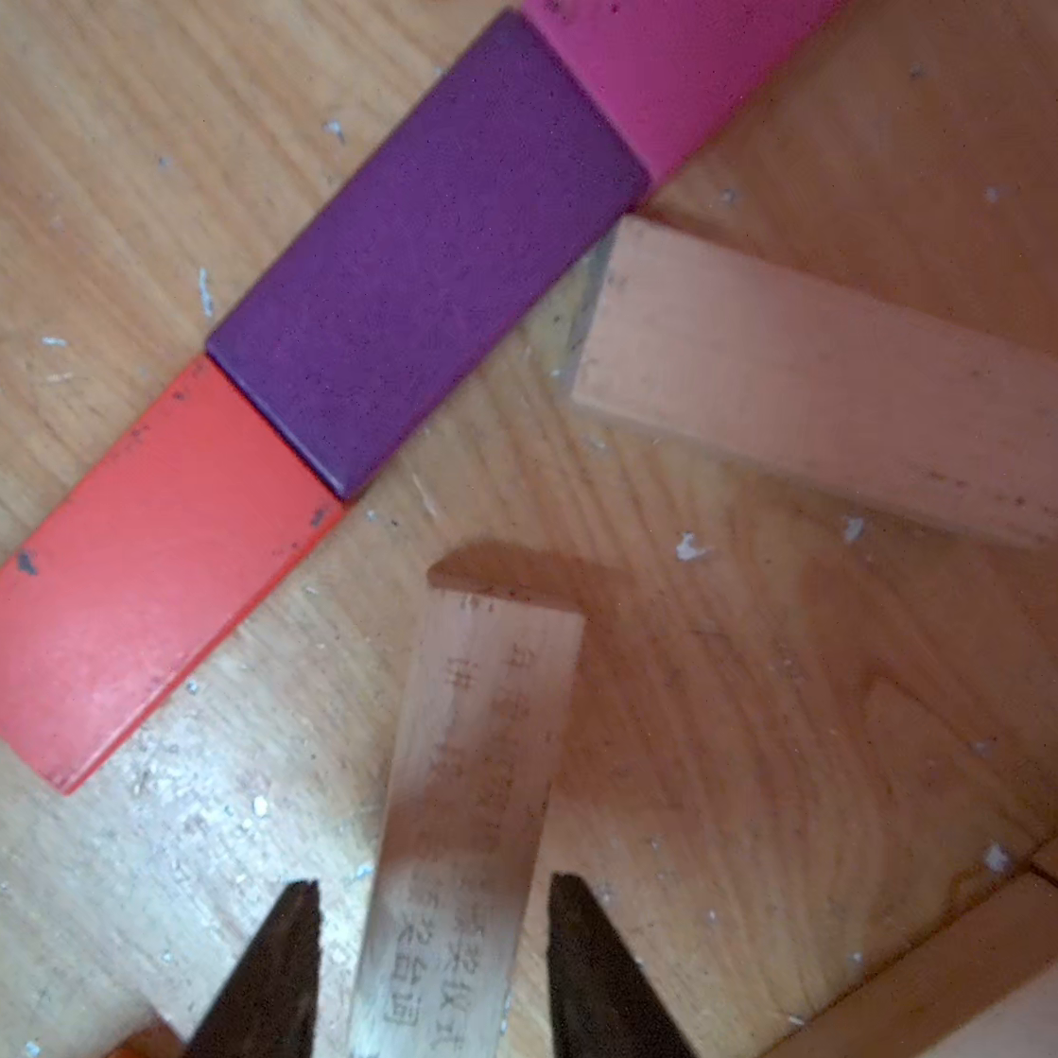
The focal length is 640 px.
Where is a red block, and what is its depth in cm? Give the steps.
Pixel: (199, 510)
Edges: (60, 505), (209, 650)
Apparent span = √((209 - 60)² + (650 - 505)²) = 208 px
Actual span ≈ 2.9 cm
Depth = focal length × actual span / apparent span = 640 × 2.9 / 208 = 8.9 cm
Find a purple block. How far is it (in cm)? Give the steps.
Pixel: (501, 179)
Edges: (270, 419), (583, 92)
Apparent span = √((583 - 270)² + (419 - 92)²) = 453 px
Actual span ≈ 5.9 cm
Depth = focal length × actual span / apparent span = 640 × 5.9 / 453 = 8.3 cm
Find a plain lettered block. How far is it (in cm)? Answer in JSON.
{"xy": [867, 399], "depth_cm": 9.2}
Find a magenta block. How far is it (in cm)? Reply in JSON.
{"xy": [672, 60], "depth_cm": 8.5}
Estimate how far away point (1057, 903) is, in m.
0.105
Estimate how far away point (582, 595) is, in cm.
10.7
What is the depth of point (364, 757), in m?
0.111
